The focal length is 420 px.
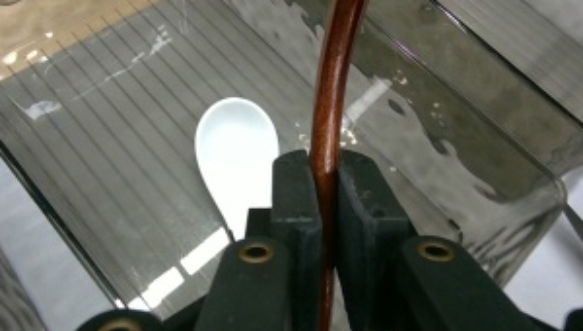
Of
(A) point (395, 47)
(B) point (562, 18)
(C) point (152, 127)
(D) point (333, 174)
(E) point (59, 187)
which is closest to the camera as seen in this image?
(D) point (333, 174)

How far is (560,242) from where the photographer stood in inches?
9.59

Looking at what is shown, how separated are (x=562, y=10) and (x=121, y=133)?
312 mm

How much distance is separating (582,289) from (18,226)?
0.978 ft

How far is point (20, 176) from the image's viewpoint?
0.142 m

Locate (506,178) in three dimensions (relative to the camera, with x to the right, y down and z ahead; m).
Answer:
(0.094, 0.005, 0.186)

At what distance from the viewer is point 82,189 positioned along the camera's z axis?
0.213 m

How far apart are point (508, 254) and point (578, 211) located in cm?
12.6

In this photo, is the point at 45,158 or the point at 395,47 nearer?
the point at 395,47

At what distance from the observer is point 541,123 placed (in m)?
0.194

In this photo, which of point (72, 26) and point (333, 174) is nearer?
point (333, 174)

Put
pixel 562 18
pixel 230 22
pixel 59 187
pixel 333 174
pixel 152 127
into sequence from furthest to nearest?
pixel 562 18, pixel 230 22, pixel 152 127, pixel 59 187, pixel 333 174

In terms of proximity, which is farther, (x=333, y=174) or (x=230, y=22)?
(x=230, y=22)

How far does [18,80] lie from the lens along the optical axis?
23.2cm

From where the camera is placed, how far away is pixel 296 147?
0.795 ft

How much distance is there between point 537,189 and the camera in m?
0.175

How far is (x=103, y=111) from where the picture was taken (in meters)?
0.233

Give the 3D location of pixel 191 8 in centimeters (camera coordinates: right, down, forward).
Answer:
(-6.5, -10.2, 27.1)

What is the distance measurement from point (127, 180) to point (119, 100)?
0.049 m

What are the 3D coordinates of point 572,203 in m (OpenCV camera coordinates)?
(0.168, 0.023, 0.254)

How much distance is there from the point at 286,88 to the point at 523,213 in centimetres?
14.4

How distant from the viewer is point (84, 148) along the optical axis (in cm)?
22.2

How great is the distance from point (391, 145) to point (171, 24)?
155 mm
